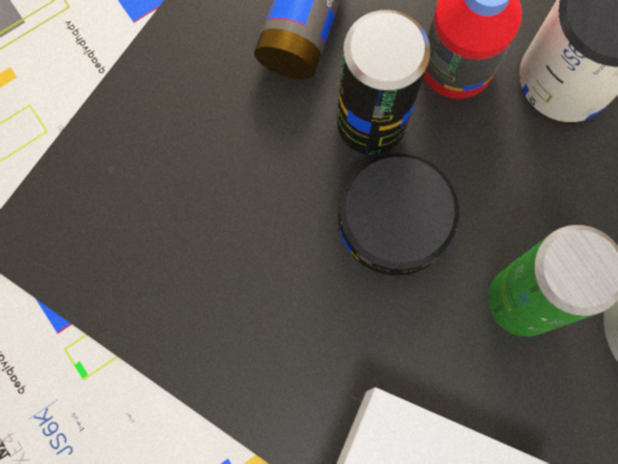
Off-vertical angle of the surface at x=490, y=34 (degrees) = 34
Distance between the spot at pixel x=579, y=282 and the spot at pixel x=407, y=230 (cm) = 14
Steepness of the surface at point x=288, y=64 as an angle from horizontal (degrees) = 90
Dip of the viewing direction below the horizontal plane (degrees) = 77
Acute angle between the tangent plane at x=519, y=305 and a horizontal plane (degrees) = 90
